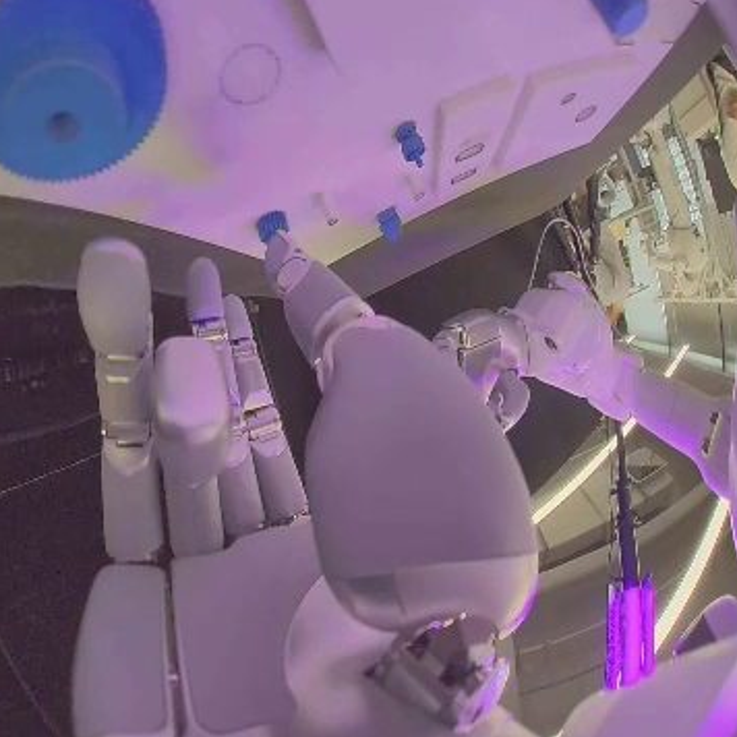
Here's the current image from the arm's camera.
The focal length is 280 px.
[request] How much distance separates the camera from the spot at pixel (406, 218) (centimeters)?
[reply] approx. 29.0 centimeters
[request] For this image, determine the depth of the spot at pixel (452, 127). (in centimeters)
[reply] approx. 14.9 centimeters
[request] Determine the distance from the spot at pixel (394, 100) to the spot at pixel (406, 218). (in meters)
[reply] approx. 0.177 meters
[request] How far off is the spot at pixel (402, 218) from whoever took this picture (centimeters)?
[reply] approx. 28.4 centimeters
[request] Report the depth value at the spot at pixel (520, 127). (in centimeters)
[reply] approx. 17.3 centimeters
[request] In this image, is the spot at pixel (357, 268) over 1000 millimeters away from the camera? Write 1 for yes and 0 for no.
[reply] 0
